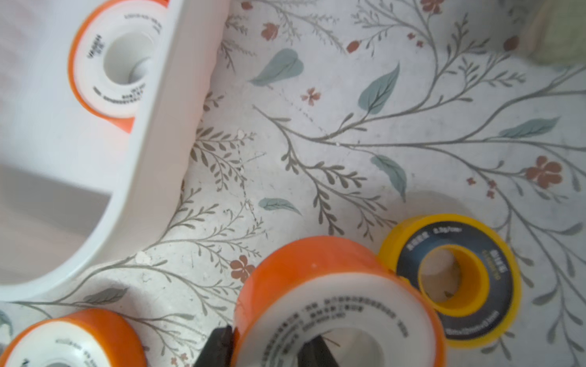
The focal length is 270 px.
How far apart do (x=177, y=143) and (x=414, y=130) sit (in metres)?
0.128

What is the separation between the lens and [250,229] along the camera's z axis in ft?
0.491

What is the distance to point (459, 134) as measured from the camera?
156mm

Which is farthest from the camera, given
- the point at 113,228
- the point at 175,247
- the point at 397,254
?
the point at 175,247

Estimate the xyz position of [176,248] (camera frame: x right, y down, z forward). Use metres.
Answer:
(-0.069, 0.036, 0.148)

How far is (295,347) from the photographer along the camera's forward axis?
0.077 m

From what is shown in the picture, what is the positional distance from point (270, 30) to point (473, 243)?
156 millimetres

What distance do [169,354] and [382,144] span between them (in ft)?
0.533

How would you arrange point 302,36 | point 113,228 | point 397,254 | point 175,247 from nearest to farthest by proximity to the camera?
1. point 113,228
2. point 397,254
3. point 175,247
4. point 302,36

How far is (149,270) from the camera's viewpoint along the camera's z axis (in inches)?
5.77

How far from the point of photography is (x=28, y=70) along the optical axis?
168mm

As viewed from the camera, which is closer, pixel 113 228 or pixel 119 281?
pixel 113 228

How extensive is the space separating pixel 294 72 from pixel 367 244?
0.103 m

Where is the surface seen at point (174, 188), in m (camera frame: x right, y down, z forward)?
(-0.063, 0.002, 0.134)

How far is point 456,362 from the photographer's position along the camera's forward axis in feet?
0.445

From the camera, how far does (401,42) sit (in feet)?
0.548

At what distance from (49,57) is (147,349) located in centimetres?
19.6

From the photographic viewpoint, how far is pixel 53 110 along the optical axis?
0.164 m

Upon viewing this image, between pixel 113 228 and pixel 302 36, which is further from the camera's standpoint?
pixel 302 36

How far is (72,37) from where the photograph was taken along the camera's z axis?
174mm

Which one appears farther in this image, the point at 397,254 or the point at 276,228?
the point at 276,228

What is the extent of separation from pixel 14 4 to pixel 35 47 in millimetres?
25

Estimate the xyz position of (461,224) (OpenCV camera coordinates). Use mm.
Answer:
(76, 18, 129)
